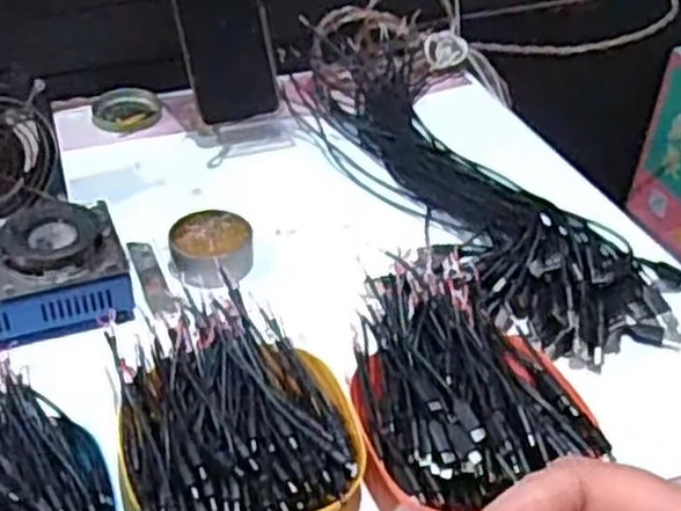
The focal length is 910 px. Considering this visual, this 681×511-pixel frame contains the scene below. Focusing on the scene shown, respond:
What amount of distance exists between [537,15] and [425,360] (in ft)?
1.86

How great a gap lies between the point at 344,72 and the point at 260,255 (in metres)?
0.28

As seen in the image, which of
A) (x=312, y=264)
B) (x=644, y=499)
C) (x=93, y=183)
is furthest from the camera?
(x=93, y=183)

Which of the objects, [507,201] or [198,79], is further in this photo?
[198,79]

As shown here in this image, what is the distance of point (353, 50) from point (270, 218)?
253 millimetres

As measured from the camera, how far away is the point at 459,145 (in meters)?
0.83

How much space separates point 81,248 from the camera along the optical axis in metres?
0.63

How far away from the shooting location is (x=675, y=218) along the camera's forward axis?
1.16 meters

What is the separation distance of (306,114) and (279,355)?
1.175 feet

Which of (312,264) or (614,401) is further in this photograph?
(312,264)

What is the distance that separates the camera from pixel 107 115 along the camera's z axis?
861 mm

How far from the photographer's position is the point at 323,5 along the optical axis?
3.008 ft

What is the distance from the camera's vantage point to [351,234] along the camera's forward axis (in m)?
0.73

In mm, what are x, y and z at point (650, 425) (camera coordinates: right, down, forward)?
(197, 109, 581)

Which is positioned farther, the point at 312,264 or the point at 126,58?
the point at 126,58

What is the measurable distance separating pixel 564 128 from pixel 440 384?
0.75 metres

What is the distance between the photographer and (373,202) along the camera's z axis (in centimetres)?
76.2

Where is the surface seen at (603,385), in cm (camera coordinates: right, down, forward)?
(17.6, 8.7, 61.1)

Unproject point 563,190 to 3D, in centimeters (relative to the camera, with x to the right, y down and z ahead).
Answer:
(19.1, -5.5, 78.9)

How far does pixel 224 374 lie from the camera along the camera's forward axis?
1.772 ft

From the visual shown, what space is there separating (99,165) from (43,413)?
328mm

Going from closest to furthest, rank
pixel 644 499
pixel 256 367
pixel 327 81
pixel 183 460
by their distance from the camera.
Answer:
pixel 644 499 < pixel 183 460 < pixel 256 367 < pixel 327 81

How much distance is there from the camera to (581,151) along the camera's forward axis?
119.7 centimetres
